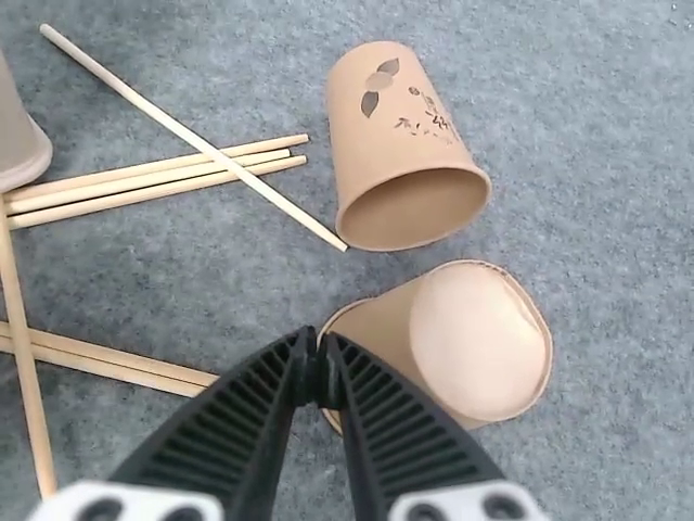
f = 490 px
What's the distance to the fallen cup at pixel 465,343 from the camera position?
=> 0.159 meters
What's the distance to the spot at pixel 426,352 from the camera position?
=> 0.153 meters
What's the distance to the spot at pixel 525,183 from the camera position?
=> 0.303 meters
